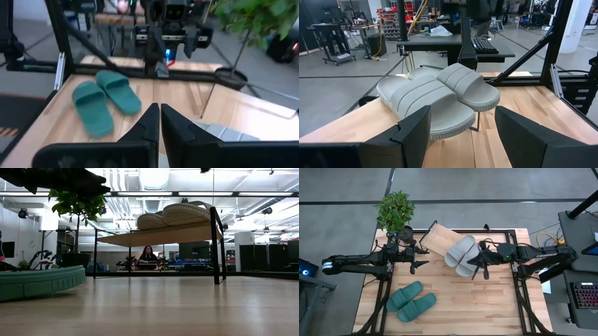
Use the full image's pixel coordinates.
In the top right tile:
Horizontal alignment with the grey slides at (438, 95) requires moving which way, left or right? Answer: The answer is left.
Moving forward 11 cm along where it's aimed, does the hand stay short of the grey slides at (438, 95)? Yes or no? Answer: Yes
